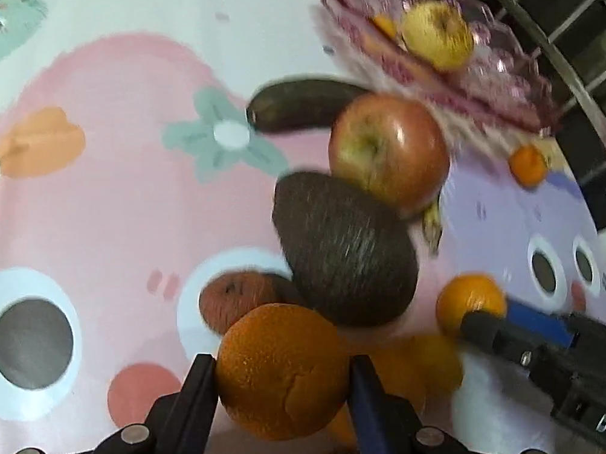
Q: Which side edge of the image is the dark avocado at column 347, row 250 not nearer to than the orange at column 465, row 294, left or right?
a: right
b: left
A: a: right
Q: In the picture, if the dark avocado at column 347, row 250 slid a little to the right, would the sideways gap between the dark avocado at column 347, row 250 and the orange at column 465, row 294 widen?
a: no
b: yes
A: a: no
